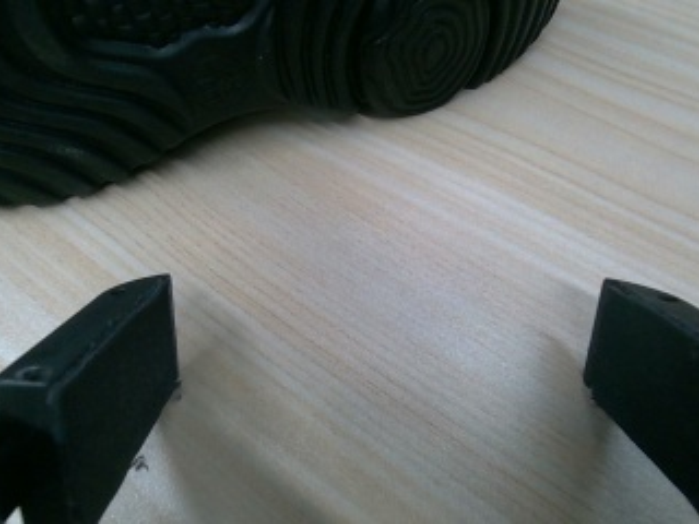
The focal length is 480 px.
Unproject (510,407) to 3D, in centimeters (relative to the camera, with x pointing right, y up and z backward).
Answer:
(3.3, -3.0, -9.9)

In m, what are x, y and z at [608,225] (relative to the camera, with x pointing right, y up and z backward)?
(0.064, 0.009, -0.119)

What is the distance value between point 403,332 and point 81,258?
0.079m

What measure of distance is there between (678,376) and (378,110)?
9.0 centimetres

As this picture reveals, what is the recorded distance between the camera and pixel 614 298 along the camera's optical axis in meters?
0.081

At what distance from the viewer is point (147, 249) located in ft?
0.373

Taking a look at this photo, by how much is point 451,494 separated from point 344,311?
4.3 cm

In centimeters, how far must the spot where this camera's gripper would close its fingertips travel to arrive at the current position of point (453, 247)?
2.3

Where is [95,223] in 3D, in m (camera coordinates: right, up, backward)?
(-0.064, 0.010, -0.117)

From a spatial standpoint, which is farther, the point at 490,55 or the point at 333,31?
the point at 490,55

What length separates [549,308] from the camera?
0.109 meters

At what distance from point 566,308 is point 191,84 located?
0.097m

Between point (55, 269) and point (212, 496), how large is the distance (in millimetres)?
65

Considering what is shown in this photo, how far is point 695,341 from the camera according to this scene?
6.7 cm

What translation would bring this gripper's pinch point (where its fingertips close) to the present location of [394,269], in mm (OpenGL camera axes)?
(6, 5, 0)

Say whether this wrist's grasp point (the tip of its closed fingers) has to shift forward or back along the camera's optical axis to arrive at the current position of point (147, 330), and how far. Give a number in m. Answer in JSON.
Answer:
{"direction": "back", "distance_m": 0.039}

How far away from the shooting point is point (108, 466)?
63 mm

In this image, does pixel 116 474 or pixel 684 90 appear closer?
pixel 116 474

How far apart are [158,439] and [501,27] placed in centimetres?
12.8

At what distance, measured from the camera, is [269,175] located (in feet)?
0.408

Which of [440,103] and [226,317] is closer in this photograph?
[226,317]

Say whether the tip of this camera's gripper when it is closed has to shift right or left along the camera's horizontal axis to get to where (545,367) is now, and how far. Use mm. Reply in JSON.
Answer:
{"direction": "right", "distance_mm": 37}

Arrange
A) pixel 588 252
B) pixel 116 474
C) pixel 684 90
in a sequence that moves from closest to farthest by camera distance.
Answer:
pixel 116 474 < pixel 588 252 < pixel 684 90

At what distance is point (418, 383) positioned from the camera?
0.101m

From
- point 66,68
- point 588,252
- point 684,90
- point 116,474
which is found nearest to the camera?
point 116,474

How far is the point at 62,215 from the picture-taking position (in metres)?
0.118

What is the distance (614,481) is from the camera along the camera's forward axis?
9.3 centimetres
